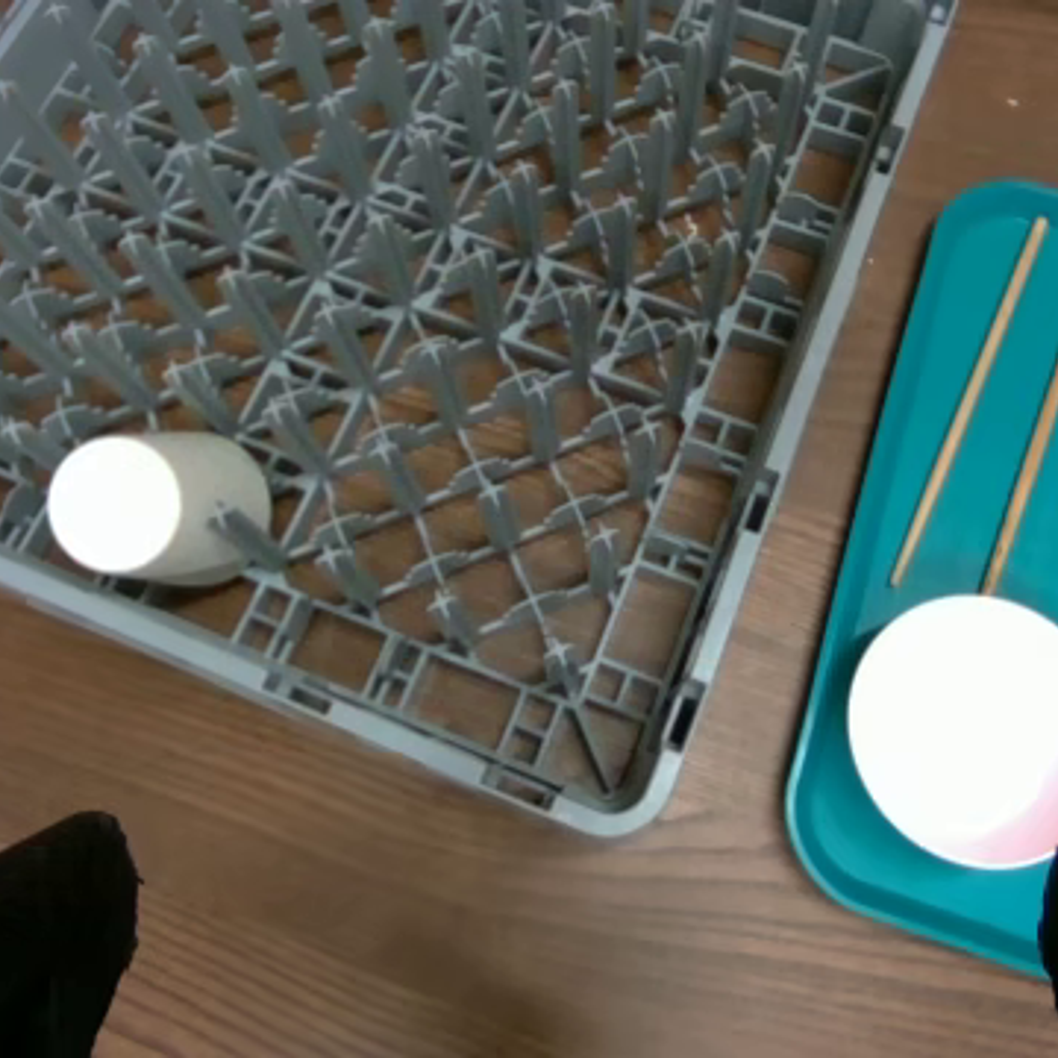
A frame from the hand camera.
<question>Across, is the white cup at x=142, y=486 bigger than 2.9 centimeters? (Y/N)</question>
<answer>Y</answer>
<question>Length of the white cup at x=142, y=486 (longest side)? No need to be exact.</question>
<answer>I'd guess 0.10 meters.</answer>
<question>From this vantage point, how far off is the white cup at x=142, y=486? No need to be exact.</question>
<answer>0.39 meters from the camera.</answer>
